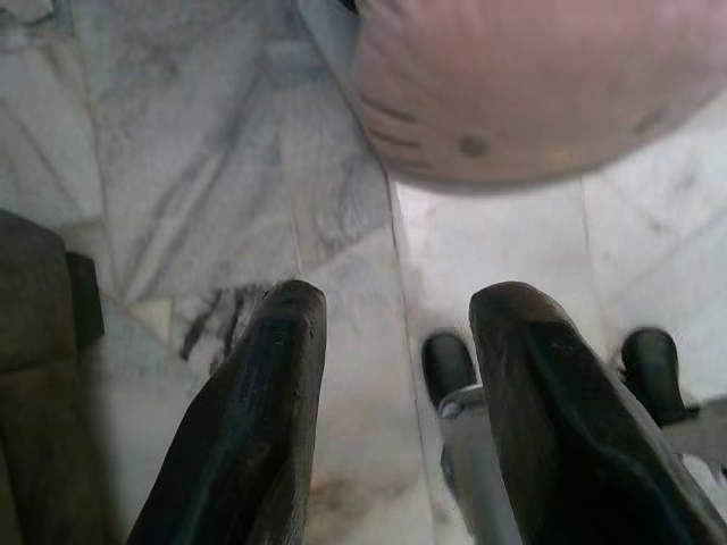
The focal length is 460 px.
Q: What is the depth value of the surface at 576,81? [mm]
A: The surface at 576,81 sits about 425 mm away.
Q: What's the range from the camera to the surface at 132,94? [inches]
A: It's about 27.7 in away.
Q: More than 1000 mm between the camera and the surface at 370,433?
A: no
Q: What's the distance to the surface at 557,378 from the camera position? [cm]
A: Close to 6.4 cm.
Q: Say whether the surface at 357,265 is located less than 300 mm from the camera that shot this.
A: no
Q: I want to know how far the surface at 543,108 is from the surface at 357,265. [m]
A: roughly 0.316 m
